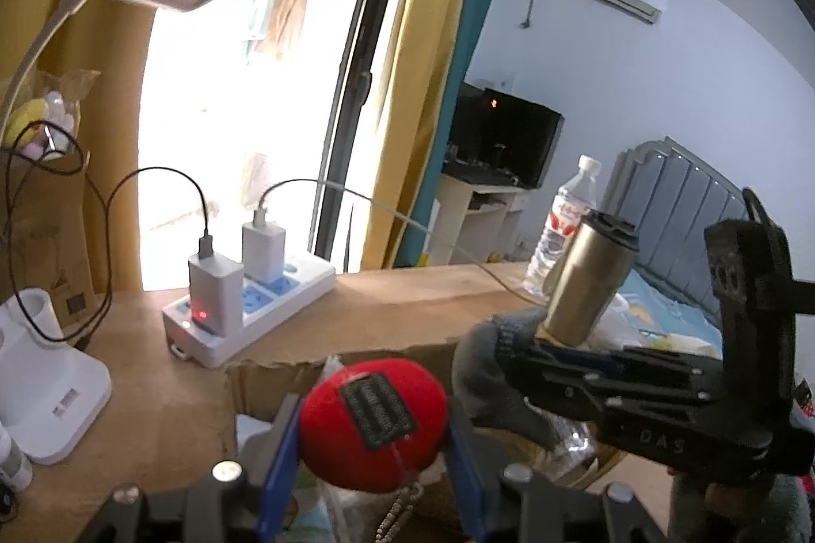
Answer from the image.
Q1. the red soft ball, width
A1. The breadth of the red soft ball is about 45 millimetres.

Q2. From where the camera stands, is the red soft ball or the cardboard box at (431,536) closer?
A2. Depth-wise, of the red soft ball and the cardboard box at (431,536), the nearer is the red soft ball.

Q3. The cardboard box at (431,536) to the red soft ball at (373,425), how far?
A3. The straight-line distance between the cardboard box at (431,536) and the red soft ball at (373,425) is 144 millimetres.

